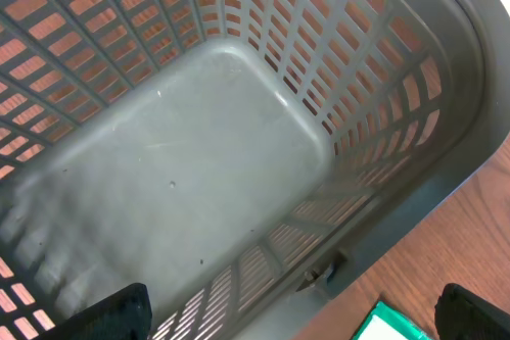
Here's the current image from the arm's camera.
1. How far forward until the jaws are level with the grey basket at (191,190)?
About 0.289m
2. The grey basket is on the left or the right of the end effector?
Left
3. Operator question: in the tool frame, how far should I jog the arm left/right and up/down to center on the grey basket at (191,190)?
Left: 0.123m; down: 0.113m
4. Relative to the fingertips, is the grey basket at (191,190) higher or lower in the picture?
Higher
